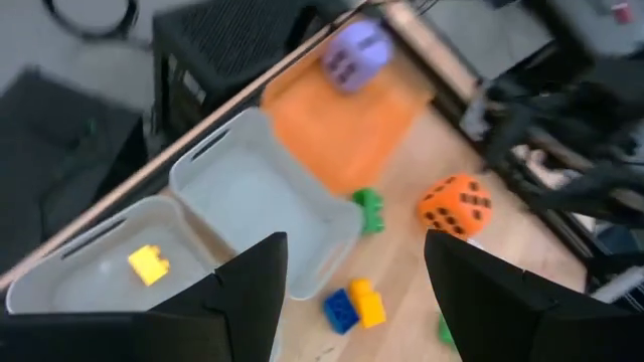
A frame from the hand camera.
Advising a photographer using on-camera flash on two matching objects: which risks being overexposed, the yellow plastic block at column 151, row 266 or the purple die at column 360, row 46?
The yellow plastic block
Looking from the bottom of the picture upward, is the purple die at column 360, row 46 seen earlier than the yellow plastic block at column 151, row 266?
No
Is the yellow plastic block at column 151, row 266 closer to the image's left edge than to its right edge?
Yes
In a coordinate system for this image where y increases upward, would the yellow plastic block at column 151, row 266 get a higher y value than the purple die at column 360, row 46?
No
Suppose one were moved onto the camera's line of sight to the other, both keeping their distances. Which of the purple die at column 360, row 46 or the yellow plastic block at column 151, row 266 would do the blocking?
The yellow plastic block
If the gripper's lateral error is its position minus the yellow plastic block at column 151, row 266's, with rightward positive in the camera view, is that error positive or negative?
Positive
